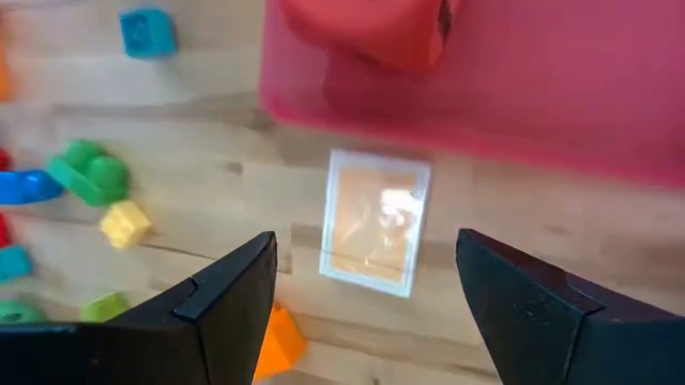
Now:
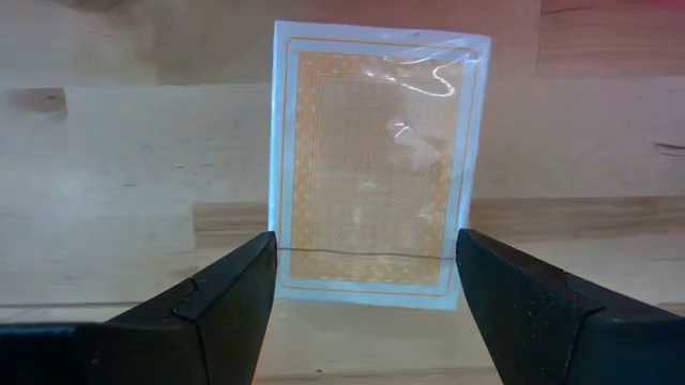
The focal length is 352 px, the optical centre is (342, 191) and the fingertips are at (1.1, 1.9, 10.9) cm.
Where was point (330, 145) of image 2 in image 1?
[354, 206]
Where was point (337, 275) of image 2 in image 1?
[352, 268]
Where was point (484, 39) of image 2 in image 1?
[427, 165]
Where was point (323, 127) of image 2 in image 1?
[350, 199]
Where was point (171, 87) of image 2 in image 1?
[288, 167]
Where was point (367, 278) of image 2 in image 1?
[367, 273]
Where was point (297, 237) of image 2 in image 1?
[333, 247]
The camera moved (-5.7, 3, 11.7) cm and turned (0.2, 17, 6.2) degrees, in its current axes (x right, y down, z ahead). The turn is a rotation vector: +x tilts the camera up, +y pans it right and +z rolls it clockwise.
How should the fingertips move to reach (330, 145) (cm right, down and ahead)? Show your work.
Same point in image 1: (354, 206)
Lens distortion: small
Without the rotation = (354, 206) rotated by (-0.2, -17, -6.2) degrees = (249, 212)
Shift in x = 249 - 330 = -81 px
Pixels from centre = 249 - 342 = -93 px
Depth = (focal length × move right - pixels from centre × move ahead) / shift = (352 × (-5.7) - (-93) × 11.7) / (-81) = (-2006.4 - (-1088.1)) / (-81) = -918.3 / (-81) = 11.3 cm
Right of the camera = (x - centre x) × depth / focal length = (330 - 342) × 11.3 / 352 = -0.4 cm
Down from the camera = (y - centre y) × depth / focal length = (145 - 191) × 11.3 / 352 = -1.5 cm
From the fingertips = (right, down, depth) - fingertips = (-0.4, -1.5, 11.3) - (1.1, 1.9, 10.9) = (-1.5, -3.4, 0.4) cm
Is that point where the fingertips would close? no
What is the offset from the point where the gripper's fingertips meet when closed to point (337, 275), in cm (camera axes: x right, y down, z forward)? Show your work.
Same point in image 1: (352, 268)
Lens distortion: small
Without the rotation = (352, 268) rotated by (-0.2, -17, -6.2) degrees = (254, 276)
Shift in x = 254 - 337 = -83 px
Pixels from centre = 254 - 342 = -88 px
Depth = (focal length × move right - pixels from centre × move ahead) / shift = (352 × (-5.7) - (-88) × 11.7) / (-83) = (-2006.4 - (-1029.6)) / (-83) = -976.8 / (-83) = 11.8 cm
Right of the camera = (x - centre x) × depth / focal length = (337 - 342) × 11.8 / 352 = -0.2 cm
Down from the camera = (y - centre y) × depth / focal length = (275 - 191) × 11.8 / 352 = 2.8 cm
From the fingertips = (right, down, depth) - fingertips = (-0.2, 2.8, 11.8) - (1.1, 1.9, 10.9) = (-1.3, 0.9, 0.9) cm
Is that point where the fingertips would close? maybe
